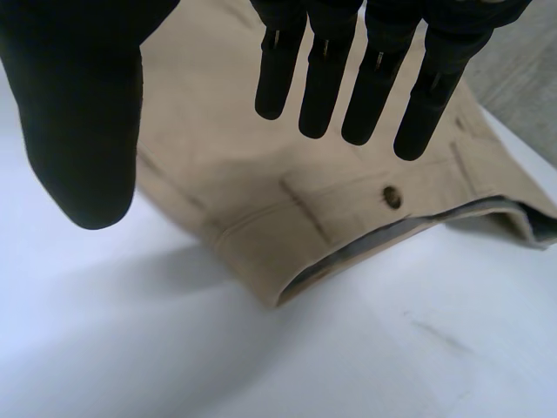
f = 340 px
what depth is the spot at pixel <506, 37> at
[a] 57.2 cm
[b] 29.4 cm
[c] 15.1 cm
[a] 57.2 cm
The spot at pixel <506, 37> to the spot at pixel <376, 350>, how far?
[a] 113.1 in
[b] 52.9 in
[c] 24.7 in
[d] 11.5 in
[c] 24.7 in
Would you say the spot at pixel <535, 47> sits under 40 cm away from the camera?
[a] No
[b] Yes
[a] No
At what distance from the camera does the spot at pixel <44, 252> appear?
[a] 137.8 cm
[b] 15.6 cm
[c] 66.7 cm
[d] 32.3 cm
[b] 15.6 cm
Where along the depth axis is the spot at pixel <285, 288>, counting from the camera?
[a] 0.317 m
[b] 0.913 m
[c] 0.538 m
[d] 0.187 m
[d] 0.187 m
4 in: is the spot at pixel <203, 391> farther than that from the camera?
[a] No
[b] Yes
[b] Yes
